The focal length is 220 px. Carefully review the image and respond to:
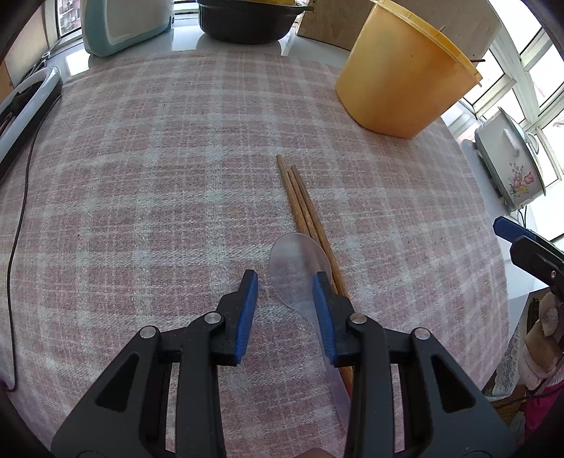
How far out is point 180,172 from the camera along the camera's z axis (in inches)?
5.43

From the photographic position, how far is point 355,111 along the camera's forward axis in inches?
8.19

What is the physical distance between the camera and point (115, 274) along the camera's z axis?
10.2cm

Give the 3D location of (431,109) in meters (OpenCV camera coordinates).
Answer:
(0.163, -0.125, 0.174)

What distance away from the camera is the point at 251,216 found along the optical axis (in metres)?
0.142

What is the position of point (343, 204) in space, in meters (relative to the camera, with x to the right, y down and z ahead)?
(0.048, -0.014, 0.167)

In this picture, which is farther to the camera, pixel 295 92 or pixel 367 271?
pixel 295 92

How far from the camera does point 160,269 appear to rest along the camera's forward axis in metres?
0.113

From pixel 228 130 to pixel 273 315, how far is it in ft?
0.466

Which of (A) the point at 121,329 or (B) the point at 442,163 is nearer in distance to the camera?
(A) the point at 121,329

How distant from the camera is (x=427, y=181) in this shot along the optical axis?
0.723 ft

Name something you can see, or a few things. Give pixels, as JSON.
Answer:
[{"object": "white rice cooker", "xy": [508, 158]}, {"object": "clear plastic spoon", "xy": [298, 267]}]

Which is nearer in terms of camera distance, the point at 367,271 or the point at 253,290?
the point at 253,290

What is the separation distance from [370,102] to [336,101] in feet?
0.161

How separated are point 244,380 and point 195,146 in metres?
0.164

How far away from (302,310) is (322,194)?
0.286ft

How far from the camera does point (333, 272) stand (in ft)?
0.458

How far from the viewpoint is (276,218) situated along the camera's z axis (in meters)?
0.146
